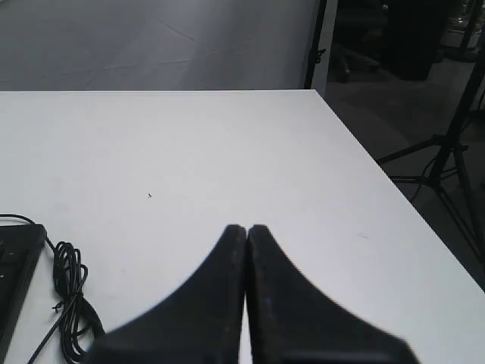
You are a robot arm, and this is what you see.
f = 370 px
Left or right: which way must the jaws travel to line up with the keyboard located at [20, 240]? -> Left.
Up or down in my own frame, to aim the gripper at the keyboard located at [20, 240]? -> Down.
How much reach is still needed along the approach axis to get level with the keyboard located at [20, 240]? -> Approximately 19.9 centimeters.
